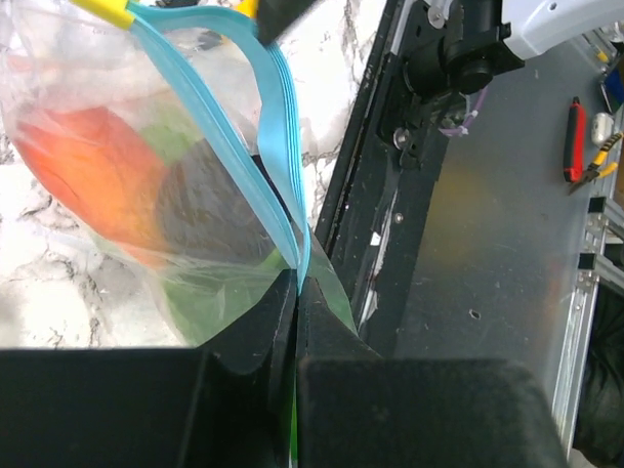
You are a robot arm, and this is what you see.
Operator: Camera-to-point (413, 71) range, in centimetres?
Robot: 47.7
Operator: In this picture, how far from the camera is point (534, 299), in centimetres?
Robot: 64.2
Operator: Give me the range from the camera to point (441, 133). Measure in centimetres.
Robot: 53.6
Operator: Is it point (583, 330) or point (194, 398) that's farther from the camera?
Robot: point (583, 330)
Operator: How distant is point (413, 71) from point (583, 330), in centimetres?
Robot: 55.4
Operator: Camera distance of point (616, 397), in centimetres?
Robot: 86.2
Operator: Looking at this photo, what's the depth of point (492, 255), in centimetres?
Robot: 58.9
